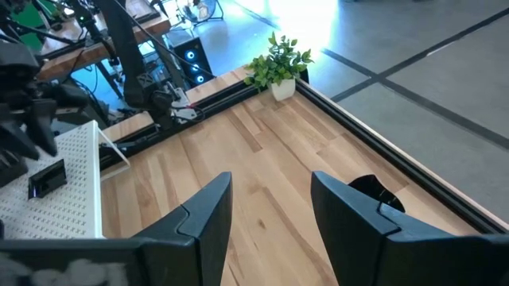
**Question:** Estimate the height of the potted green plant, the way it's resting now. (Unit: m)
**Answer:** 0.144

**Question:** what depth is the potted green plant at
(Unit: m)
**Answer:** 0.627

